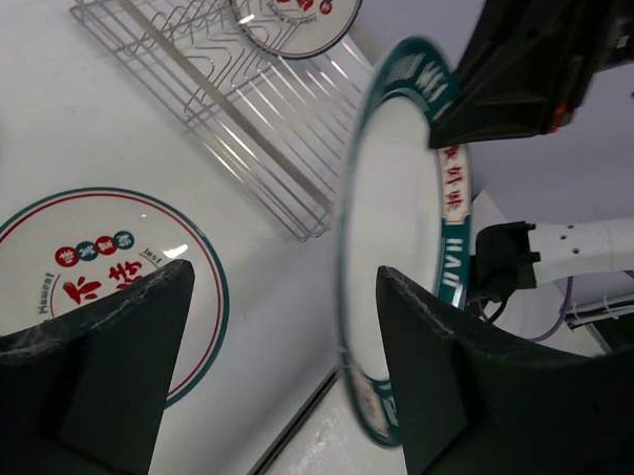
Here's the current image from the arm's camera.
does the frontmost white plate at [404, 220] fall within 60 millimeters of gripper tips
True or false? Answer: False
